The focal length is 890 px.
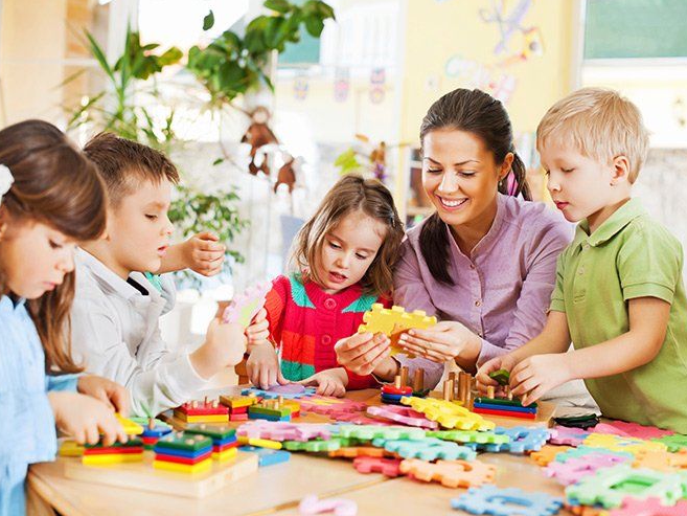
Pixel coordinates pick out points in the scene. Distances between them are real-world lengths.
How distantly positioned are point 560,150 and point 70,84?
16.1ft

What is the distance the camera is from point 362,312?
2.22m

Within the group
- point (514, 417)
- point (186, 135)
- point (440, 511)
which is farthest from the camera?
point (186, 135)

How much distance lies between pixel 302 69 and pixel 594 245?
13.4 ft

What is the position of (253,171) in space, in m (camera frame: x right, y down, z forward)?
(-0.55, -0.53, 5.40)

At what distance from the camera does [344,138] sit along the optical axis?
550 cm

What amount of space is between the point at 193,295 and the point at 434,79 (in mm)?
2036

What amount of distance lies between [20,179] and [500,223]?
1.25 m

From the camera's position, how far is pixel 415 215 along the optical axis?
17.1ft

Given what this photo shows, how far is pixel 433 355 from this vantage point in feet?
5.83

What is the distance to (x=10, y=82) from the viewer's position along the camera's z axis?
6214mm

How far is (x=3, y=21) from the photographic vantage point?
6218 millimetres

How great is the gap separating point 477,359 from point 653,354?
1.31ft

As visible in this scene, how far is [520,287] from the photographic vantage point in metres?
2.13

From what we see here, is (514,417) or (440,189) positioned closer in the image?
(514,417)

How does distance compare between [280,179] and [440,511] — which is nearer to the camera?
[440,511]

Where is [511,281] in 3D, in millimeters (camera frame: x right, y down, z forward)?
(404, 55, 2125)

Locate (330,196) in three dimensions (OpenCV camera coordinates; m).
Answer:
(-0.03, -0.16, 2.26)

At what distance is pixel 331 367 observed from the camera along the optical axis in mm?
2201

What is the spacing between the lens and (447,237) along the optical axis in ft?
7.23

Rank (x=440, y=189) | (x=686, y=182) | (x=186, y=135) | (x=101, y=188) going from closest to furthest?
(x=101, y=188)
(x=440, y=189)
(x=686, y=182)
(x=186, y=135)

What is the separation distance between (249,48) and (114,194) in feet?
12.3
